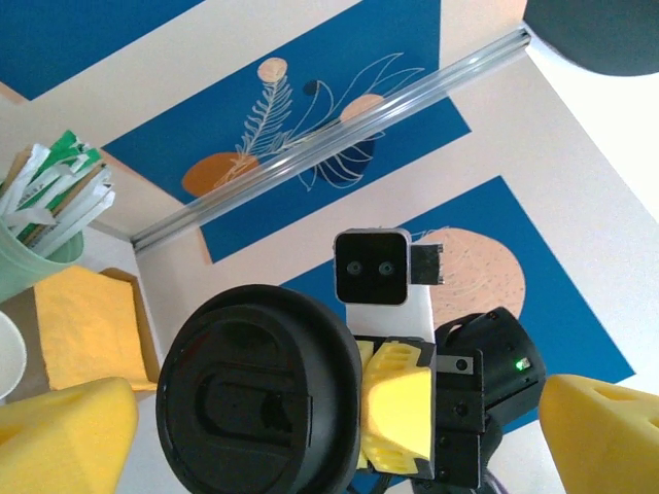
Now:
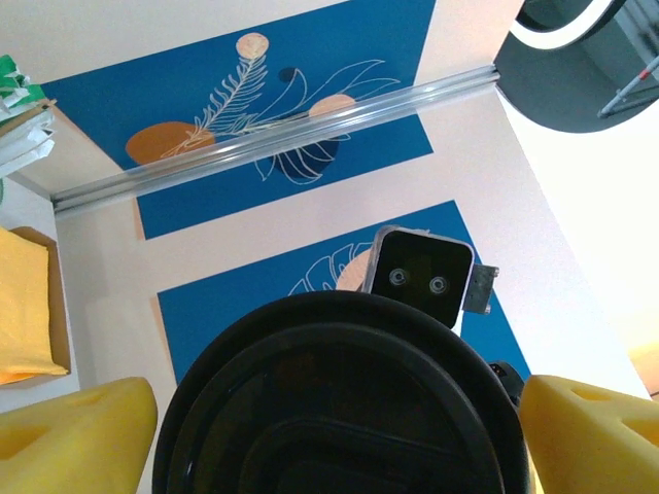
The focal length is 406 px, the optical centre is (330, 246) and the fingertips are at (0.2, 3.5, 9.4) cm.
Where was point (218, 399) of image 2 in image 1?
[171, 367]
